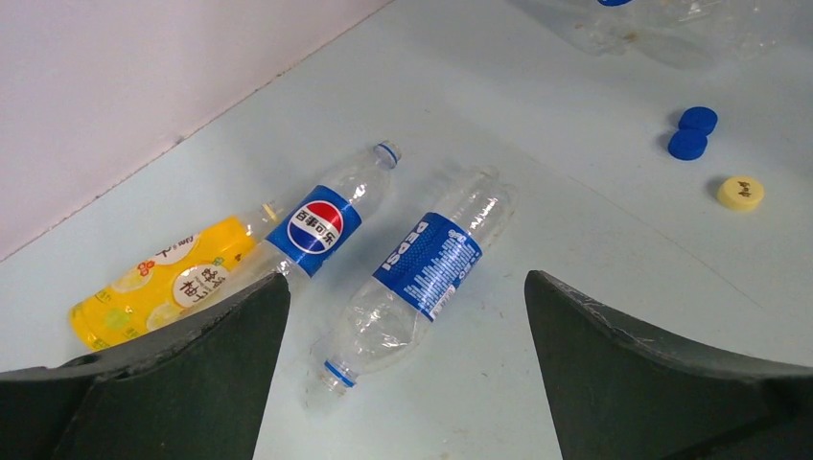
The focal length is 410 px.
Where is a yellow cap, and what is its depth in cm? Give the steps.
Position in the image: (740, 194)
Edge pixels: (741, 176), (741, 210)
Span in the image = 210 - 176 = 34 px
Real span ≈ 3.0 cm
Distance = focal length · real span / span in the image = 410 · 3.0 / 34 = 36.2 cm
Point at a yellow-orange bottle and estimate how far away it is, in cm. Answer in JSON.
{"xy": [162, 289], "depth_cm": 38.2}
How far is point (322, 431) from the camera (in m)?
0.339
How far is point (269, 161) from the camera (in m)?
0.522
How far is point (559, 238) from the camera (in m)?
0.376
